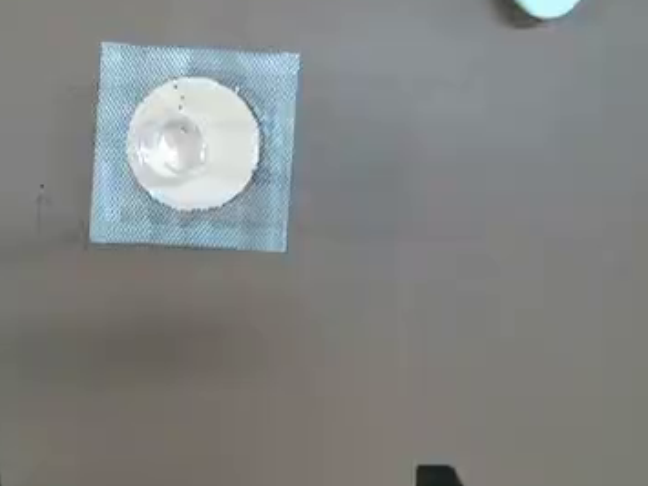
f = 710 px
Is the round beige disc less broad than 100mm?
Yep
Determine whether the round beige disc must move left or right to become horizontally centred in the image.
Right
